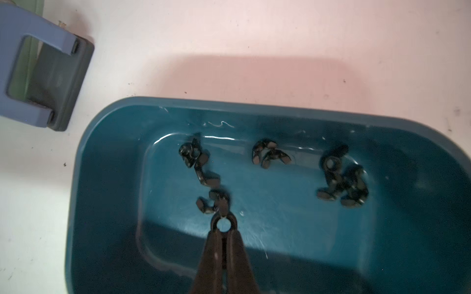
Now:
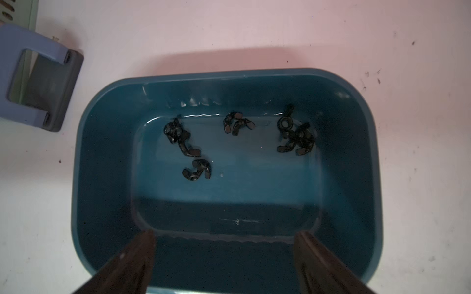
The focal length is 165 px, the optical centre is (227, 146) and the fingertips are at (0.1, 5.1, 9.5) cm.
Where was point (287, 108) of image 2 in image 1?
[337, 147]
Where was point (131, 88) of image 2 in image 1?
[144, 105]
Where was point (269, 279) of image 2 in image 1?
out of view
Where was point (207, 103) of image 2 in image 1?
[234, 127]
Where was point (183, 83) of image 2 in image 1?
[208, 110]
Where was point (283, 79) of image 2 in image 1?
[342, 123]
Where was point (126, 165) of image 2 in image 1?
[134, 184]
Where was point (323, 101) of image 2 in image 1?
[395, 152]
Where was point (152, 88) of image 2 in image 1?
[168, 109]
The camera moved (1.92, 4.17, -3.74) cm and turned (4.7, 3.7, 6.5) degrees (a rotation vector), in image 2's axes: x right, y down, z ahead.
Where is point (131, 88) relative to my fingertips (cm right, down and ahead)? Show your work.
Same point in image 1: (144, 105)
Lens distortion: small
With the camera's turn undone = (144, 105) rotated by (-4.7, -3.7, -6.5) degrees = (128, 128)
Shift in y = 128 - 88 = 40 px
Pixels from centre = 128 - 146 = -18 px
Depth = (focal length × move down - pixels from centre × move ahead) / shift = (165 × 4.17 - (-18) × (-3.74)) / 40 = (688.05 - 67.32) / 40 = 620.73 / 40 = 15.5 cm
Right of the camera ≈ -9.0 cm
Down from the camera ≈ -5.1 cm
From the fingertips = (right, down, depth) - fingertips = (-9.0, -5.1, 15.5) - (0.1, 5.1, 9.5) = (-9.1, -10.2, 6.0) cm
Would the fingertips close on that exact spot? no
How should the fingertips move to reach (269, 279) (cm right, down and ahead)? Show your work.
Same point in image 1: out of view, so can't triangulate
Estimated depth ≈ 13.4 cm
Right of the camera ≈ 3.5 cm
Down from the camera ≈ 10.1 cm
From the fingertips = (right, down, depth) - fingertips = (3.5, 10.1, 13.4) - (0.1, 5.1, 9.5) = (3.4, 5.0, 3.9) cm
Would the fingertips close on that exact spot? no
